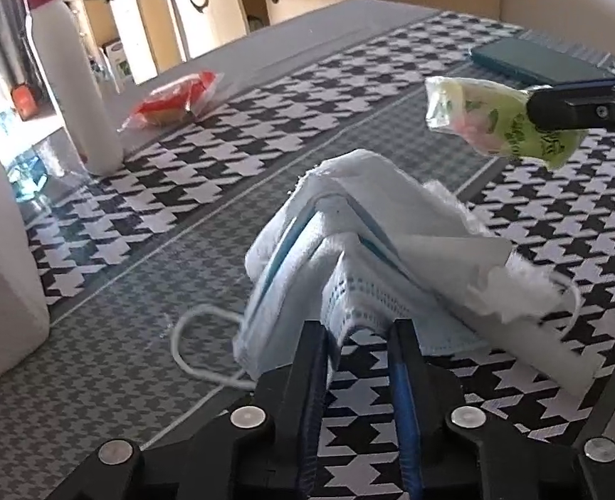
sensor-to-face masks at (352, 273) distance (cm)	11.6
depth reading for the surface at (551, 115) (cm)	16.1
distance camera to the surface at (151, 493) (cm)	6.6
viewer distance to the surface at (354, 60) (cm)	41.5
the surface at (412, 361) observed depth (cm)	9.6
